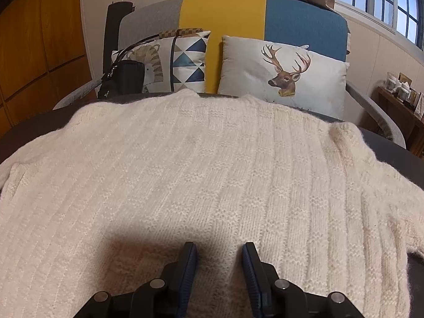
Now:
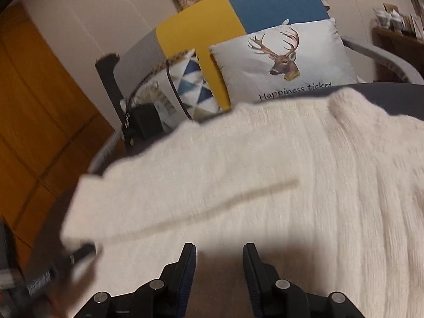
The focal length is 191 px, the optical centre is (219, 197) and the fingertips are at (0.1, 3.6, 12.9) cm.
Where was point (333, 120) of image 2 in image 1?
[332, 144]
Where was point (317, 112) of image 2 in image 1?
[319, 131]
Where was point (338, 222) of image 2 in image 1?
[329, 224]
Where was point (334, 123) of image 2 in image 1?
[333, 146]
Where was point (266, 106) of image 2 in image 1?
[275, 107]
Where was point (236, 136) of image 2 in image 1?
[241, 121]
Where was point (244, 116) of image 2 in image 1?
[252, 108]
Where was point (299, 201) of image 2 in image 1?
[297, 198]
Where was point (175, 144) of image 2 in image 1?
[173, 104]
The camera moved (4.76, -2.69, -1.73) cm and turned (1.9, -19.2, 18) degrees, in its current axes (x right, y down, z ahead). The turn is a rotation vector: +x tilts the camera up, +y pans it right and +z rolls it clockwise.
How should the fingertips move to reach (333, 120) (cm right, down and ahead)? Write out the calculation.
Match in image 1: (332, 144)
Lens distortion: large, but it mostly cancels out here
Corrected for the turn = (332, 144) rotated by (-1.9, 19.2, -18) degrees = (409, 83)
Parallax in x = 409 - 333 = 76 px
Pixels from centre = 409 - 219 = 190 px
Depth = (focal length * move right - pixels from centre * move ahead) / parallax = (191 * 4.76 - 190 * (-1.73)) / 76 = (909.16 - (-328.7)) / 76 = 1237.86 / 76 = 16.3 cm
Right of the camera ~ 12.2 cm
Down from the camera ~ -8.1 cm
Offset = (right, down, depth) - fingertips = (12.2, -8.1, 16.3) - (0.1, 3.6, 12.9) = (12.1, -11.7, 3.4) cm
Between the fingers? no
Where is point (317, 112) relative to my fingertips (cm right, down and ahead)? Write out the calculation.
Match in image 1: (319, 131)
Lens distortion: large, but it mostly cancels out here
Corrected for the turn = (319, 131) rotated by (-1.9, 19.2, -18) degrees = (384, 76)
Parallax in x = 384 - 317 = 67 px
Pixels from centre = 384 - 219 = 165 px
Depth = (focal length * move right - pixels from centre * move ahead) / parallax = (191 * 4.76 - 165 * (-1.73)) / 67 = (909.16 - (-285.45)) / 67 = 1194.61 / 67 = 17.8 cm
Right of the camera ~ 11.2 cm
Down from the camera ~ -9.7 cm
Offset = (right, down, depth) - fingertips = (11.2, -9.7, 17.8) - (0.1, 3.6, 12.9) = (11.1, -13.3, 4.9) cm
Between the fingers? no
